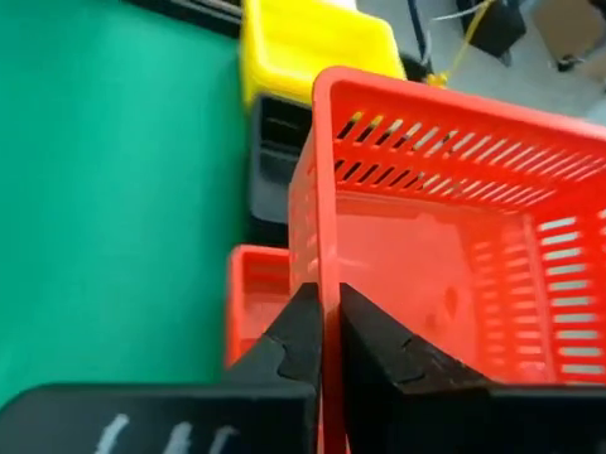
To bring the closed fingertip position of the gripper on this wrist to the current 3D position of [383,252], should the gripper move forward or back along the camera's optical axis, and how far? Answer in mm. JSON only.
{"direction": "forward", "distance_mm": 61}

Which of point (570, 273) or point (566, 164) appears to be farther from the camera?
point (570, 273)

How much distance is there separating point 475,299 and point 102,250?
22.7 cm

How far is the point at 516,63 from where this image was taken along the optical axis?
244.9cm

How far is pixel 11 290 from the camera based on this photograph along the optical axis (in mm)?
235

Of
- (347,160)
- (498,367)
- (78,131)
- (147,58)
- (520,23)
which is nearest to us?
(347,160)

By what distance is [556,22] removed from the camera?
110.62 inches

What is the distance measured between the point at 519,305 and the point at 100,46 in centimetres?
35.8

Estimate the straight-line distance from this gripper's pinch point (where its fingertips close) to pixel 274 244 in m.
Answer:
0.188

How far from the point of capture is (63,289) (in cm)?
24.7

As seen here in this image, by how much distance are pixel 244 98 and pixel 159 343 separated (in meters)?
0.229

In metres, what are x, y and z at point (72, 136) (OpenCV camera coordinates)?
(-0.169, -0.066, 0.291)

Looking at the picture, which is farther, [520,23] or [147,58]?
[520,23]

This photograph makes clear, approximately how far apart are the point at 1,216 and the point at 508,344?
0.967 feet

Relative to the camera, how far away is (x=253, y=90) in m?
0.331

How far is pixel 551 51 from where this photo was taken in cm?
278.0

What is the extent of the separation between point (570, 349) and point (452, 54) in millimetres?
2295

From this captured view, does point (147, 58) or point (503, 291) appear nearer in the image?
point (503, 291)

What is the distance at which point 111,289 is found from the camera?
260 millimetres

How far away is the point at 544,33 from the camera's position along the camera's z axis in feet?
9.405

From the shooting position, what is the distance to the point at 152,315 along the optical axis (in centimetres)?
26.4

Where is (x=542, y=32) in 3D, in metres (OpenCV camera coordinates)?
(1.635, -1.337, 2.866)

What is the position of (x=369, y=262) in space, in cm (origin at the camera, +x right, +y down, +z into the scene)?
(2.6, 1.5, 16.7)

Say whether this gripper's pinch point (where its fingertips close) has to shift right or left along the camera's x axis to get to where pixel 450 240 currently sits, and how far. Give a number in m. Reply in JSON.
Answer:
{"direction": "right", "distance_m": 0.059}

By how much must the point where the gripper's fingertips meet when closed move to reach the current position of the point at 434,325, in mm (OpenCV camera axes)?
(49, 22, 62)

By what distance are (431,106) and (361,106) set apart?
21mm

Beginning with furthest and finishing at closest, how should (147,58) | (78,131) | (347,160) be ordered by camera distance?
1. (147,58)
2. (78,131)
3. (347,160)
